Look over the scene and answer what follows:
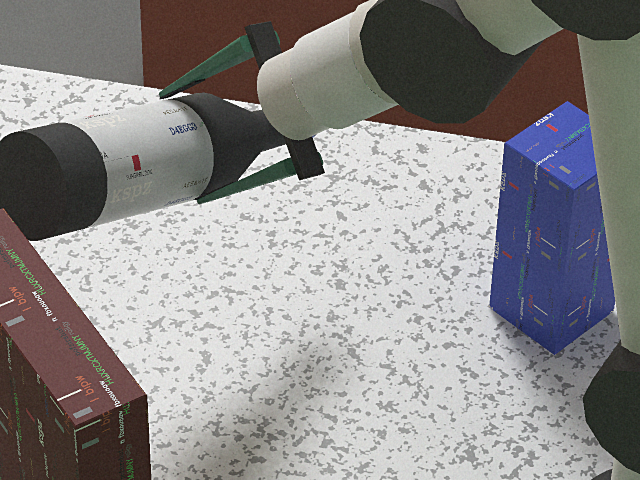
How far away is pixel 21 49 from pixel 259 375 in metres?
1.533

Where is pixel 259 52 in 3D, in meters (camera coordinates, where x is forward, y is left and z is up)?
(1.723, 0.042, 0.130)

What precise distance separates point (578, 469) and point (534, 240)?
0.579ft

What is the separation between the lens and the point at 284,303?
77.98 inches

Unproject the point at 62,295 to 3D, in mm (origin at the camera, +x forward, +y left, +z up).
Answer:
(1579, 164, -35)

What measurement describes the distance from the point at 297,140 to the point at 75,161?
157 mm

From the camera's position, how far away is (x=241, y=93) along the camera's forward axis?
10.644 ft

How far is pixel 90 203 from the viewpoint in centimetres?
169.2

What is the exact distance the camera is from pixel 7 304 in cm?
157.3

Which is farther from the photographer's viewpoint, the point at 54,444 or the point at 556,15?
the point at 54,444

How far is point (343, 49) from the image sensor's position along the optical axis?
1647mm

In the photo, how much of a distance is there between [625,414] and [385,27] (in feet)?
0.991

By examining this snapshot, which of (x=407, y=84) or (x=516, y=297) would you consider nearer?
(x=407, y=84)

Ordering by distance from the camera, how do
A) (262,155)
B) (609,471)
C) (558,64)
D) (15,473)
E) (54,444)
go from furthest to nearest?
(558,64) > (262,155) > (609,471) > (15,473) > (54,444)

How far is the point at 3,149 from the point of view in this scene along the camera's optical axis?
1.701 metres

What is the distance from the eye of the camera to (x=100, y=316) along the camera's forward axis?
196.7 centimetres

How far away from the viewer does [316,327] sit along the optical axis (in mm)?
1963
